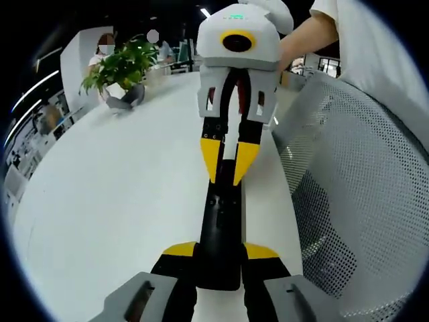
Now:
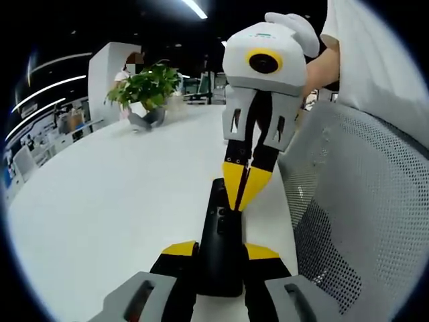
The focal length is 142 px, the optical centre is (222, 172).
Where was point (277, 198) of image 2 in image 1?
[274, 173]
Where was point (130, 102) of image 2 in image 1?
[106, 85]
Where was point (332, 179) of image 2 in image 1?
[329, 154]
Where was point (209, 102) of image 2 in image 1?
[190, 70]
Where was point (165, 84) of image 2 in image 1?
[142, 60]
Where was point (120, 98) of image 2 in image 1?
[96, 83]
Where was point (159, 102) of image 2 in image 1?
[138, 79]
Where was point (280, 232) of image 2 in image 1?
[280, 211]
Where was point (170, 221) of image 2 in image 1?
[168, 212]
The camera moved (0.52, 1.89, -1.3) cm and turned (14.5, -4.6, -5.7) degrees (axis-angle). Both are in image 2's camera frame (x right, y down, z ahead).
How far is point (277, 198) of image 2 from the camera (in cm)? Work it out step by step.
Match in image 1: (274, 173)
Lens distortion: too large to triangulate
Depth by eye ~ 18.7 cm
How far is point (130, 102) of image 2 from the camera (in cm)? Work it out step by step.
Match in image 1: (106, 85)
Lens distortion: too large to triangulate
Depth by eye ~ 49.8 cm
